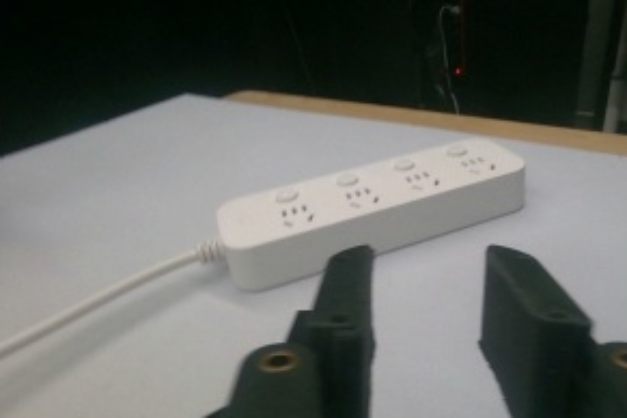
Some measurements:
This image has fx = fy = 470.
**Sweeping the power strip near (x=386, y=205) farther from the round button near (x=285, y=194): fingers go on which side of the power strip near (x=386, y=205), right or left, in the camera view?**
Left

**If this photo were mirrored horizontally, which would appear on the left, the power strip near (x=386, y=205) or the round button near (x=285, y=194)?**
The power strip

